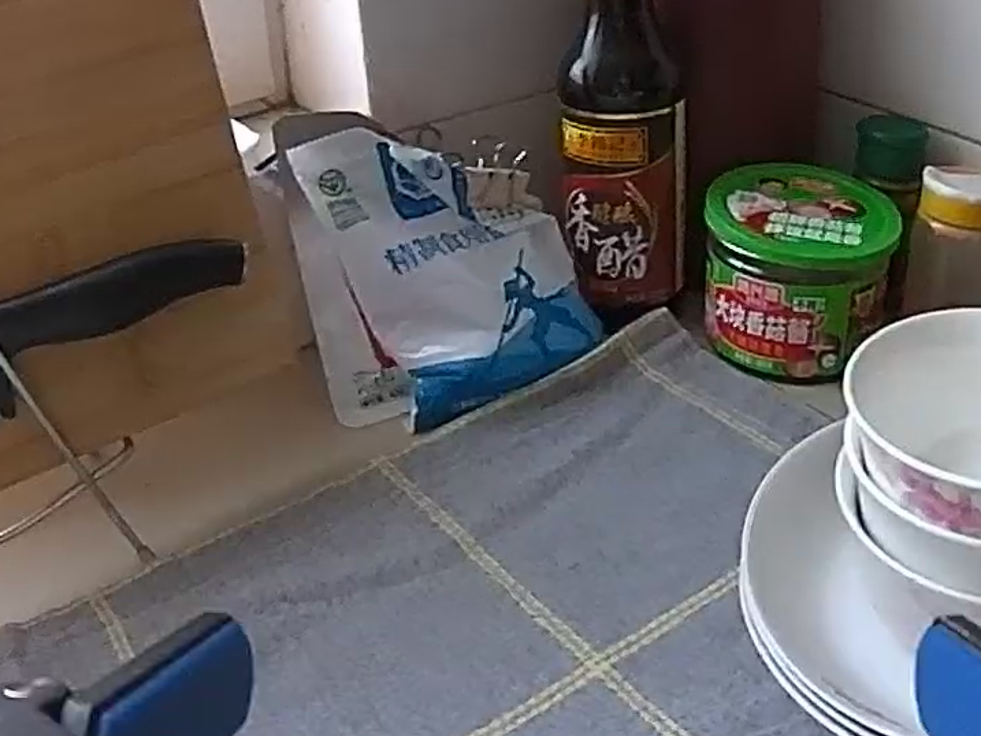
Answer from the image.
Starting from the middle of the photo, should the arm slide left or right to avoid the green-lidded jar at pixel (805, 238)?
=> left
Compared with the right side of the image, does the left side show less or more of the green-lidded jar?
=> less
